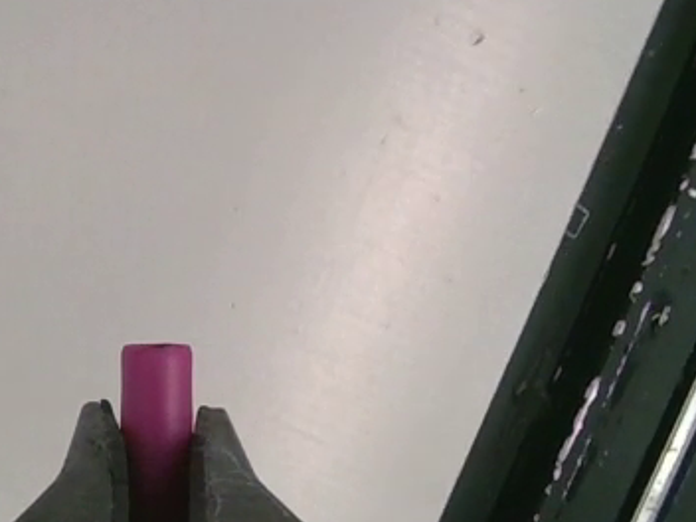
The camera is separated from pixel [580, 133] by 0.380 m.
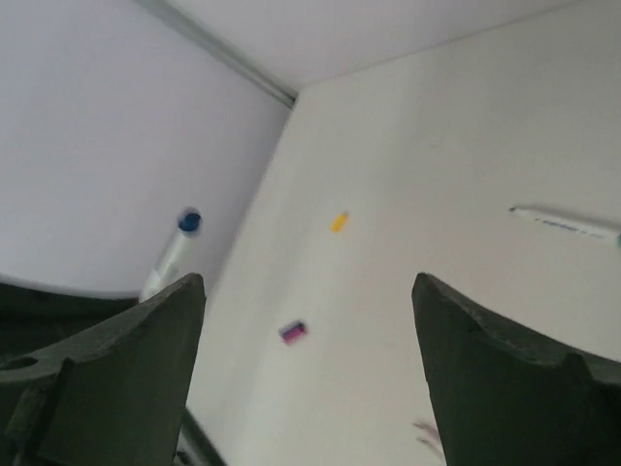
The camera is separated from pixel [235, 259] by 0.871 m.
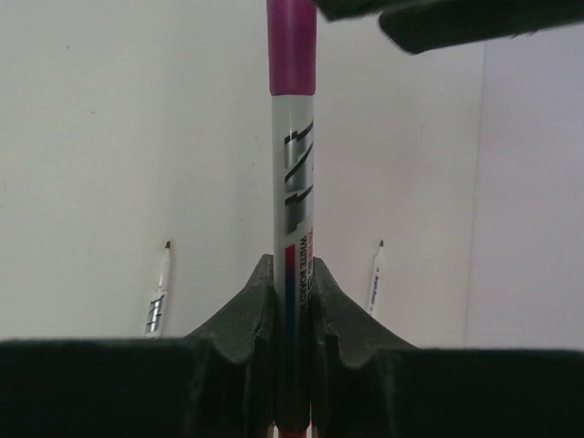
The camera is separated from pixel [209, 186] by 0.300 m.
